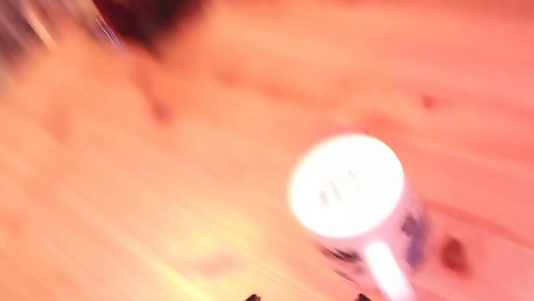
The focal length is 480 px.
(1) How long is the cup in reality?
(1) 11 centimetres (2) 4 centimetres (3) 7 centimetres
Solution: 1
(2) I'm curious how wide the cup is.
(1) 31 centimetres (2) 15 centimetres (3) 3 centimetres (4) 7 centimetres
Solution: 4
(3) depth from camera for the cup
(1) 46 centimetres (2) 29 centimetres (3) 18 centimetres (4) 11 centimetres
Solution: 2
